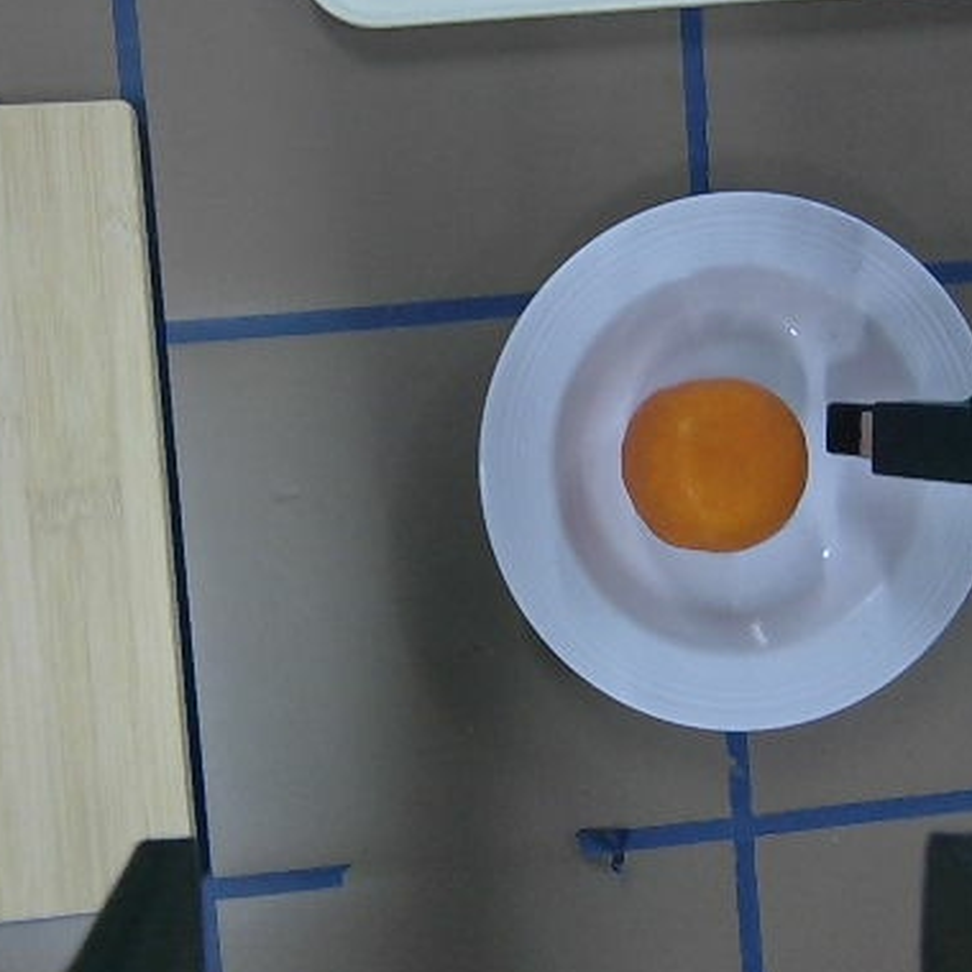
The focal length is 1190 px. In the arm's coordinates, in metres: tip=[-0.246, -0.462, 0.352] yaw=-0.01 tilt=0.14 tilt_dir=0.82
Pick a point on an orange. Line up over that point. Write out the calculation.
Orange: pixel (712, 448)
Where the gripper would land: (418, 567)
Gap right in the image ≈ 0.110 m
Gap up in the image ≈ 0.050 m
Image right, in the arm's axes = (cos(yaw), sin(yaw)) = (cos(-0.01), sin(-0.01)) = (1.000, -0.010)
Image up, in the arm's axes = (-sin(yaw), cos(yaw)) = (0.010, 1.000)
Move = gap right * image right + gap up * image up = 0.110 * (1.000, -0.010) + 0.050 * (0.010, 1.000) = (0.111, 0.049) m
New position = tip + move = (-0.246, -0.462) + (0.111, 0.049) = (-0.135, -0.413) m
Length of the move = sqrt(0.111^2 + 0.049^2) = 0.121 m
Lined up before the move (within 0.02 m)? 0.121 >= 0.02, so no
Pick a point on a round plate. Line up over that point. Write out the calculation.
Round plate: pixel (773, 290)
Where the gripper would land: (418, 567)
Gap right in the image ≈ 0.153 m
Gap up in the image ≈ 0.117 m
Image right, in the arm's axes = (cos(yaw), sin(yaw)) = (cos(-0.01), sin(-0.01)) = (1.000, -0.010)
Image up, in the arm's axes = (-sin(yaw), cos(yaw)) = (0.010, 1.000)
Move = gap right * image right + gap up * image up = 0.153 * (1.000, -0.010) + 0.117 * (0.010, 1.000) = (0.154, 0.115) m
New position = tip + move = (-0.246, -0.462) + (0.154, 0.115) = (-0.092, -0.347) m
Length of the move = sqrt(0.154^2 + 0.115^2) = 0.192 m
Lined up before the move (within 0.02 m)? 0.192 >= 0.02, so no
